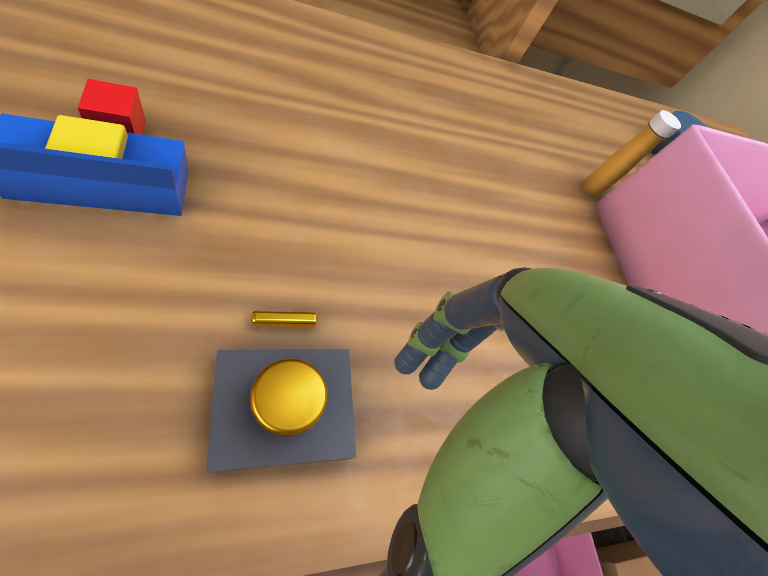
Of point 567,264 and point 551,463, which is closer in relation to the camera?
point 551,463

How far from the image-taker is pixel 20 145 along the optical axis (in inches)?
11.61

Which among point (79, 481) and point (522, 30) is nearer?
point (79, 481)

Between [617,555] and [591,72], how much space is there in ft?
5.652

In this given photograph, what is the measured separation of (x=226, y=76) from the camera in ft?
1.591

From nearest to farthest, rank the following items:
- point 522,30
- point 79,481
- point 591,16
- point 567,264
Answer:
point 79,481, point 567,264, point 522,30, point 591,16

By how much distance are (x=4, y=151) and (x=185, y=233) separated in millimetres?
136

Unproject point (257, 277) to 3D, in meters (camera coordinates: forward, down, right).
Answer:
(0.377, -0.010, -0.124)

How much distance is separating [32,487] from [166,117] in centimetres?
36.6

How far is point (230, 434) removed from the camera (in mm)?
288

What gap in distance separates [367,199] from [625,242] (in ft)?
1.235

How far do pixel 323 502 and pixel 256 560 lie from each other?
59mm

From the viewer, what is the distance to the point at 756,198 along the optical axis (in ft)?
2.065

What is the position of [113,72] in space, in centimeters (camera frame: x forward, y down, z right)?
(43.3, -24.3, -30.5)

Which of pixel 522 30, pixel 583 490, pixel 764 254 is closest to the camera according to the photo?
pixel 583 490

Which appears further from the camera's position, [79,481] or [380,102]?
[380,102]

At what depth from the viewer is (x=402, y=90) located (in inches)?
23.09

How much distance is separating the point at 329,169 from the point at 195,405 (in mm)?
299

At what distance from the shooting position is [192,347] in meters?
0.330

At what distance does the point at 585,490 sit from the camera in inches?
2.75

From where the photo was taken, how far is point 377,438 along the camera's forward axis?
34.4 centimetres

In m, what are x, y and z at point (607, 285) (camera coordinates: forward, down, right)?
(0.090, -0.001, 0.052)

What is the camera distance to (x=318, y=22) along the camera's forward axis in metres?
0.598
